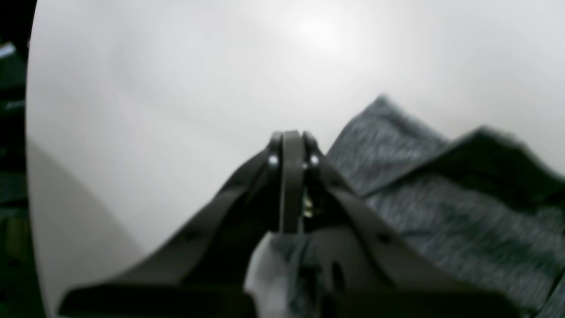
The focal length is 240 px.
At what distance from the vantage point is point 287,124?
0.626 ft

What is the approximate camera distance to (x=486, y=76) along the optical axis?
17.3cm

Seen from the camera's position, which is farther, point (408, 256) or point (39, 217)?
point (39, 217)

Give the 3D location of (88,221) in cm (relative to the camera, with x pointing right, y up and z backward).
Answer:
(-17.7, -5.3, -21.2)

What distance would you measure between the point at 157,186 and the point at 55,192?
104mm

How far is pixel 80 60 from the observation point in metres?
0.22

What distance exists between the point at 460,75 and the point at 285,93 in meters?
0.13

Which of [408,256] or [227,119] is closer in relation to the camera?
[408,256]

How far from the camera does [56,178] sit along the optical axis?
0.713 ft

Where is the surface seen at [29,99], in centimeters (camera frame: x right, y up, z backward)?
(-24.6, 5.9, -22.4)

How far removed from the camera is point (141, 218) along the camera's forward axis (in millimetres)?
205

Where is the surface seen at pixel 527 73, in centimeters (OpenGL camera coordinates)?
(17.3, 6.4, -17.0)

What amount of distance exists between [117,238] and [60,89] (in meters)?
0.15

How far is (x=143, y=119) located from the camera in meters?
0.21

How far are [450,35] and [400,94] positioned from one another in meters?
0.06

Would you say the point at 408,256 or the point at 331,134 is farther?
the point at 331,134

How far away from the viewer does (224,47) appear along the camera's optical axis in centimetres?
19.9

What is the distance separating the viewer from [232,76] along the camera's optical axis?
0.20 metres

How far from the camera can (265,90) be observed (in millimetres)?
194

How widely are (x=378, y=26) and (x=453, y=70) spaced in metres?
0.07

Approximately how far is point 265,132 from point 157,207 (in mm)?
112
